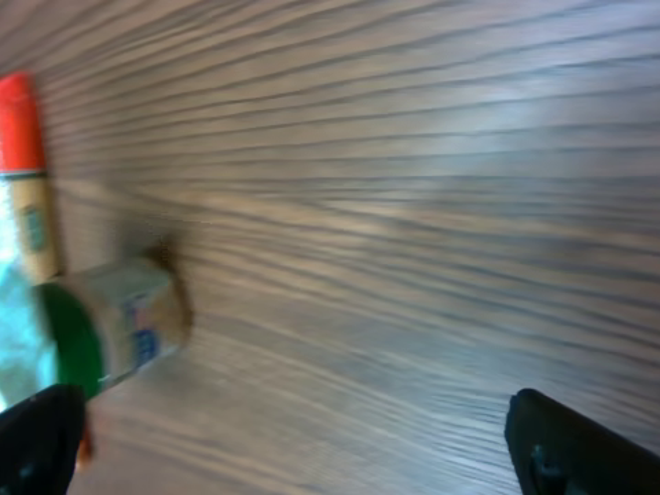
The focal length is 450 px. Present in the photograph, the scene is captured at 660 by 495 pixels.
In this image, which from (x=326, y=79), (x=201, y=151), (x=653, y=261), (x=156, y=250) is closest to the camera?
(x=653, y=261)

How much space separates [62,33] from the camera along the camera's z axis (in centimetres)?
26.2

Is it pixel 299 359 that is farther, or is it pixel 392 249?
pixel 299 359

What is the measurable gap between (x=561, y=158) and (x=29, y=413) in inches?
6.58

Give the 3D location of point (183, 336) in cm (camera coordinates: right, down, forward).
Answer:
(-8.9, 5.4, 26.5)

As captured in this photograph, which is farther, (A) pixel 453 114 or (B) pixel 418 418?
(B) pixel 418 418

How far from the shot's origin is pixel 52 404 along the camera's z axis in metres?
0.08

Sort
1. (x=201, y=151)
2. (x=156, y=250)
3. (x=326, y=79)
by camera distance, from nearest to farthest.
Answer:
(x=326, y=79), (x=201, y=151), (x=156, y=250)

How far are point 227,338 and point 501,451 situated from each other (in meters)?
0.15

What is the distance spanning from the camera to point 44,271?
30.7 centimetres

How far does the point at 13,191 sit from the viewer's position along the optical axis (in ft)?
0.93

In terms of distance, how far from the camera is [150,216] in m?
0.26

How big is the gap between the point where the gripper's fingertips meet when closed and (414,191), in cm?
11.4

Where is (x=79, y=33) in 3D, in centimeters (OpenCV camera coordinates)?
(-15.1, -12.8, 25.5)

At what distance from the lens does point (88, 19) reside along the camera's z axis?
0.25m

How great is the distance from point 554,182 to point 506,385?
0.08 m

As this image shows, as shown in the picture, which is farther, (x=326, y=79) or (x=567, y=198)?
(x=326, y=79)

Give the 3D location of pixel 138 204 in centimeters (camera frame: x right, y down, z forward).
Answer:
(-11.8, -2.6, 26.4)

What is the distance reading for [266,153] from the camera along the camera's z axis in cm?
21.3

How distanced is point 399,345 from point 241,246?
95 millimetres

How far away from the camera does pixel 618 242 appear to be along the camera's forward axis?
0.514 feet

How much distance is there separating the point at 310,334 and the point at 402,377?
0.05 meters

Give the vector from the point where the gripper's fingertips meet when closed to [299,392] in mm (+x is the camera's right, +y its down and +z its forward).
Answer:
(-9, 43, 145)

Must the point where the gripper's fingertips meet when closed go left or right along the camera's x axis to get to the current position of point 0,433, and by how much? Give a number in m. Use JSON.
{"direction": "left", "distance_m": 0.045}

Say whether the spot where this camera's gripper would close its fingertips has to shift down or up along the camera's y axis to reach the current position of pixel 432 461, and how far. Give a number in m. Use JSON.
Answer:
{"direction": "down", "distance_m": 0.065}

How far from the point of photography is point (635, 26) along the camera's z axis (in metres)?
0.14

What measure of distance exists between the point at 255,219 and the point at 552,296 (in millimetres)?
136
